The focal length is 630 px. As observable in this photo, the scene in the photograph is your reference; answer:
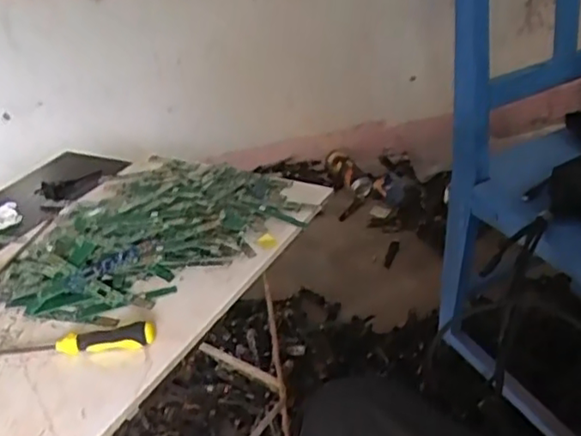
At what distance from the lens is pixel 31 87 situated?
4.457 feet

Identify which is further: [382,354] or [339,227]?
[339,227]

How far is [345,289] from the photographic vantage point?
1214 millimetres

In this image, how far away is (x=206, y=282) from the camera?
0.643 m

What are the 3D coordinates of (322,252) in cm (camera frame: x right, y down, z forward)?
(6.3, 6.9, 125.6)

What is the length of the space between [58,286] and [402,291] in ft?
2.424

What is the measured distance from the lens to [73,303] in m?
0.621

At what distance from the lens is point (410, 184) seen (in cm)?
131.6

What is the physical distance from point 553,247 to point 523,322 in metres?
0.407

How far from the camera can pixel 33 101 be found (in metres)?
1.372

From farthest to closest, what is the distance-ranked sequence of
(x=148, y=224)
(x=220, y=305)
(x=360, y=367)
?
(x=360, y=367), (x=148, y=224), (x=220, y=305)

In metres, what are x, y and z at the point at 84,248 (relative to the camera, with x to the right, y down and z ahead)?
(-0.209, 0.031, 0.653)

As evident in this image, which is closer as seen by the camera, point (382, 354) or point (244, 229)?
point (244, 229)

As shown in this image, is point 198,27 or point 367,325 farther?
point 198,27

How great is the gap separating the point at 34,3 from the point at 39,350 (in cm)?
93.5

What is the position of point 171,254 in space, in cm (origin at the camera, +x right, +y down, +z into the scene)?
(-12.1, 3.7, 65.1)

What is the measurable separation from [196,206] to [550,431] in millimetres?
514

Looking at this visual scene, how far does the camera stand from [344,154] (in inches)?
53.09

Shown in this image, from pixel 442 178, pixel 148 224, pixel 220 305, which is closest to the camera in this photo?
pixel 220 305

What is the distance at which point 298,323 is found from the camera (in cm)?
113.4

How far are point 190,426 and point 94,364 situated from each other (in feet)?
1.576

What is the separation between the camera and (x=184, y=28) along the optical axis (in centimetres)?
132.7

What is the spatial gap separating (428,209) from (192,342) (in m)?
0.807
